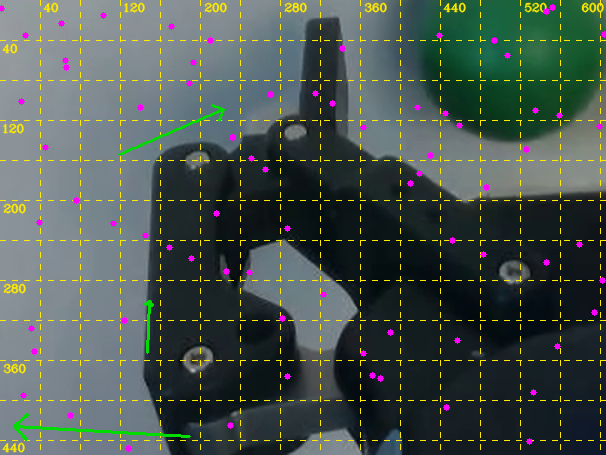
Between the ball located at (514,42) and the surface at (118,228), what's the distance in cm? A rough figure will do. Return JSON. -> {"estimate_cm": 14}
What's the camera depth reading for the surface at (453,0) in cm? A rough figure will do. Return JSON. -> {"estimate_cm": 23}
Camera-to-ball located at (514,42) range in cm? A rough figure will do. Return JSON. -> {"estimate_cm": 22}
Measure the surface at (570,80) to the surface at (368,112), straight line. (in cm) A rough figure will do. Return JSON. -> {"estimate_cm": 7}
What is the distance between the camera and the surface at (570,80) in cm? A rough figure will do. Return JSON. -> {"estimate_cm": 22}
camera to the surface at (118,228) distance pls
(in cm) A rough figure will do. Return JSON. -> {"estimate_cm": 32}
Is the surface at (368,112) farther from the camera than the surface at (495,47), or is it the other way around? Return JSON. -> {"estimate": "surface at (368,112)"}
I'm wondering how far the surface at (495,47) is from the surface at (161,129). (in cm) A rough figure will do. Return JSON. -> {"estimate_cm": 11}
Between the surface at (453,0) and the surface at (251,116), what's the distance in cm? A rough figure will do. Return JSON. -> {"estimate_cm": 8}
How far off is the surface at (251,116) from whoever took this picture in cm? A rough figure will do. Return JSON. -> {"estimate_cm": 29}
